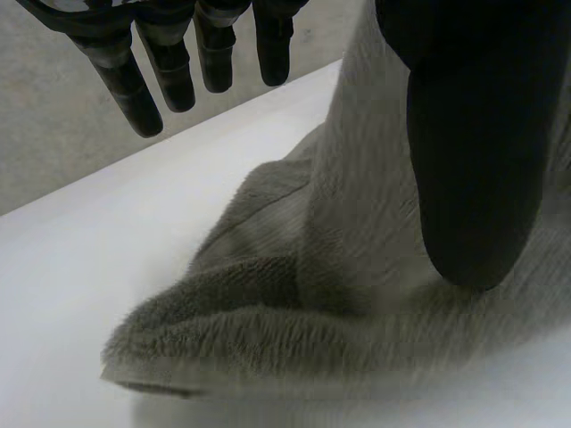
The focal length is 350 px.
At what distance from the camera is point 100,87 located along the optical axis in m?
0.572

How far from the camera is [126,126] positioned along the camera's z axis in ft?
1.995

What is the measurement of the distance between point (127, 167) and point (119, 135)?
0.073 metres

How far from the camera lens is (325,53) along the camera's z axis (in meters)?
0.758

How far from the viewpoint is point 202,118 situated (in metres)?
0.670

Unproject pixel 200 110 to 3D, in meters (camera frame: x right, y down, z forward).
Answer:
(-0.164, -0.204, 0.664)

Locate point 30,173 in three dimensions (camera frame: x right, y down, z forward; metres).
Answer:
(-0.414, -0.071, 0.562)

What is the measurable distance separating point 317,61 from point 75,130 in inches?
19.42

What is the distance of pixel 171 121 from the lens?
2.116ft

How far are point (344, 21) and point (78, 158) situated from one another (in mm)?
604

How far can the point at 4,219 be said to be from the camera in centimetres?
52.9

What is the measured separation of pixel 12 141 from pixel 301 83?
1.671 feet

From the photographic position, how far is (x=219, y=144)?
54.9 centimetres

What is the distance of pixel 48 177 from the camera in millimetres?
576

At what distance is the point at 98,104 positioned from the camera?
57.9cm

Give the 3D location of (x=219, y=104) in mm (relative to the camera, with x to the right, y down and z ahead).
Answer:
(-131, -218, 679)

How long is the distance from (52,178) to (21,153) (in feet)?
0.180
